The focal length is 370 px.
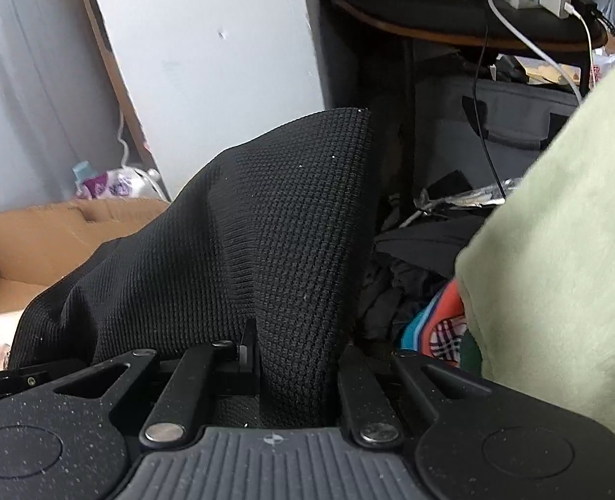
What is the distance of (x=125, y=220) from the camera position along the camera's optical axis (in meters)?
0.49

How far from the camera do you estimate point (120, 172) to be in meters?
0.56

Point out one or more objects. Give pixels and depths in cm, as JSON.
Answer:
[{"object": "pale green blanket", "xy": [573, 251], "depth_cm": 12.1}]

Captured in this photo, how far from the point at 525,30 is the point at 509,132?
0.559 feet

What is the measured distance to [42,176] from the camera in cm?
58.4

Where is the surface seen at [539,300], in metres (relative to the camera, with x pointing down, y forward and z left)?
(0.023, 0.139, -0.105)

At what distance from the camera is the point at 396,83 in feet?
2.18

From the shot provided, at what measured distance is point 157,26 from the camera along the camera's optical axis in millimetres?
327

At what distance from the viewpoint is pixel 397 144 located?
0.65 metres

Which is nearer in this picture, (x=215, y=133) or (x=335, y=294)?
(x=335, y=294)

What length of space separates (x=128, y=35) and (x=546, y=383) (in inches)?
18.95

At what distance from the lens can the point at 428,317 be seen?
0.30 m

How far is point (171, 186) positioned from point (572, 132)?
1.559ft

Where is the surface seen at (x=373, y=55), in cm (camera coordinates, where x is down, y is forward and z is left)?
(-41.7, 69.9, -14.9)

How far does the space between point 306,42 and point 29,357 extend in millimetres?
378

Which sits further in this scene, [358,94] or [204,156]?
[358,94]

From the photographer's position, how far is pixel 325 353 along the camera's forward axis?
0.09m
